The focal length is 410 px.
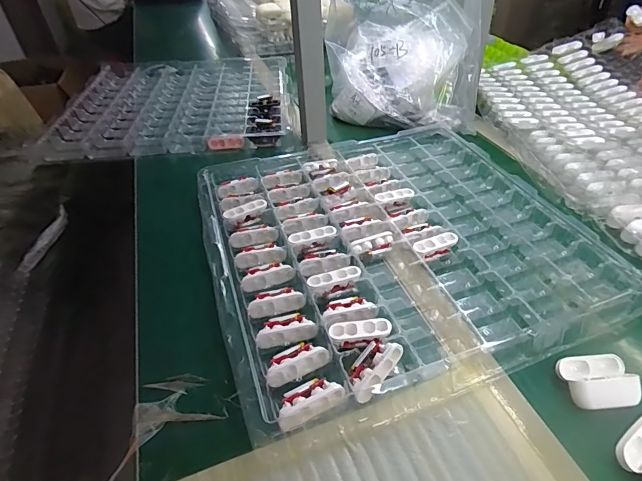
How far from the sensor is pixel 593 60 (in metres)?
0.892

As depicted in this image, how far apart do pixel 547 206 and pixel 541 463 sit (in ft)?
1.138

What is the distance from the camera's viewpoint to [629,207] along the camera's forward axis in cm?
54.1

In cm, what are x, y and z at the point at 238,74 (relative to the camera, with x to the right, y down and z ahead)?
(-21.4, -43.8, 110.2)

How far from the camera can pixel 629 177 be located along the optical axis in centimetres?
60.6

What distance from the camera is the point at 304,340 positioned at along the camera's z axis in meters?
0.431

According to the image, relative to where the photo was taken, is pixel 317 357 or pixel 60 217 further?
pixel 60 217

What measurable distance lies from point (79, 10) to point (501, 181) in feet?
8.192

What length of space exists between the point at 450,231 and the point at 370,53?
47.8 cm

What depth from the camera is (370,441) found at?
0.354 metres

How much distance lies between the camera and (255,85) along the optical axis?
1.001 metres

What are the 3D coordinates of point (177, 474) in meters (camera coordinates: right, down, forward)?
(-0.117, 0.194, 0.350)

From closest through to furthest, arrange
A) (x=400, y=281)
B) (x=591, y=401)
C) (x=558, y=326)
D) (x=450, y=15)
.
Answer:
(x=591, y=401) → (x=558, y=326) → (x=400, y=281) → (x=450, y=15)

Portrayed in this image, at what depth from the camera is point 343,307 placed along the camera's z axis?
1.492ft

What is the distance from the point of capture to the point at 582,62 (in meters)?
0.900

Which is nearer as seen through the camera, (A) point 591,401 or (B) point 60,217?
(A) point 591,401

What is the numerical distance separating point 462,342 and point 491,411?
3.09 inches

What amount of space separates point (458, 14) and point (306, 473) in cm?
81.4

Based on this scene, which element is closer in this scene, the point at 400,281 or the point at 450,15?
the point at 400,281

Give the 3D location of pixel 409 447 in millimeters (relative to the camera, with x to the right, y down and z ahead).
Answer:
(77, 179, 349)

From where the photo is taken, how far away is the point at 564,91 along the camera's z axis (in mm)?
845

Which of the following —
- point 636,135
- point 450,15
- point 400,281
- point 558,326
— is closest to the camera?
point 558,326

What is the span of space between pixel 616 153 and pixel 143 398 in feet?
2.518
